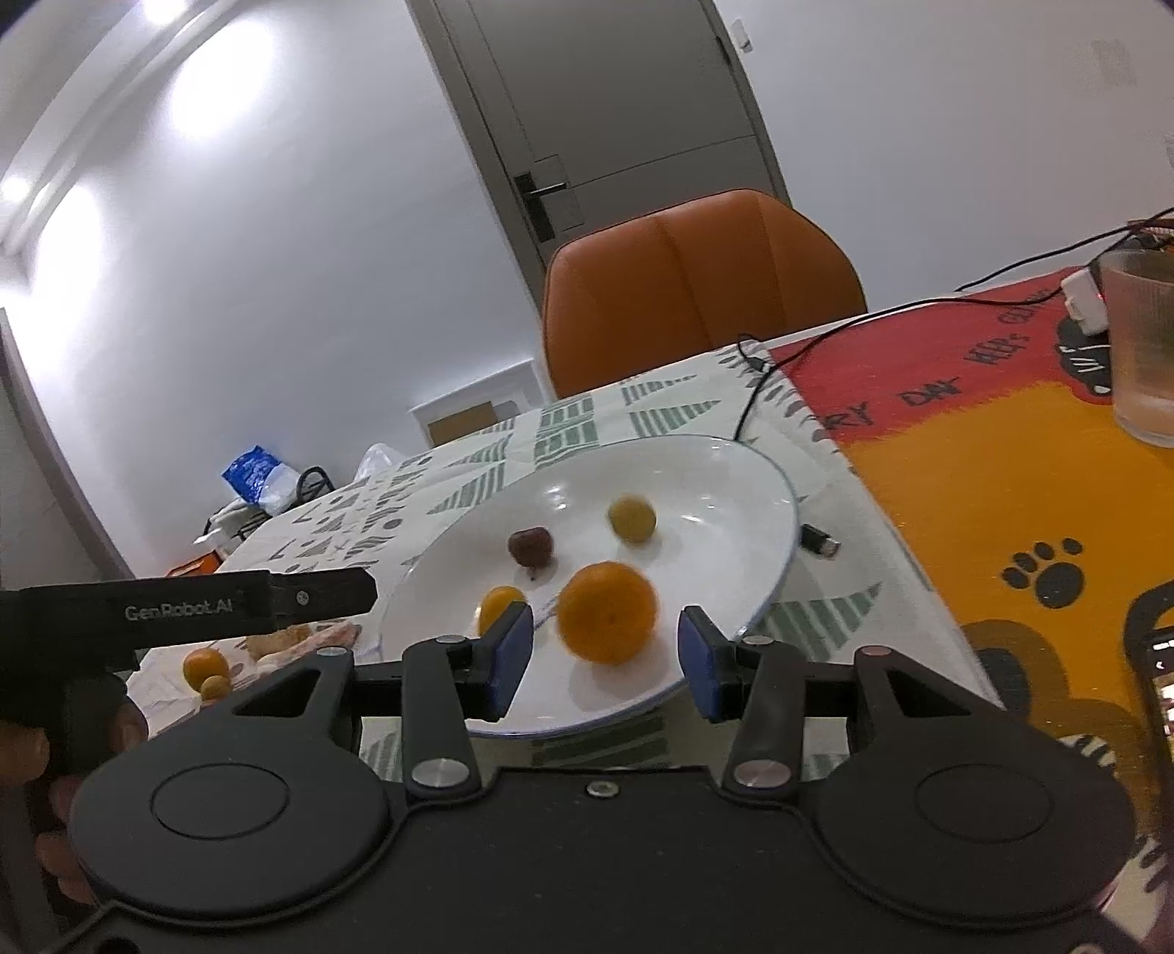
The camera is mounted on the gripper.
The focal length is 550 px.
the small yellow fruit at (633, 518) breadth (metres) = 0.023
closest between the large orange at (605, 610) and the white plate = large orange
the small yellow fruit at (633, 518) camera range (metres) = 0.282
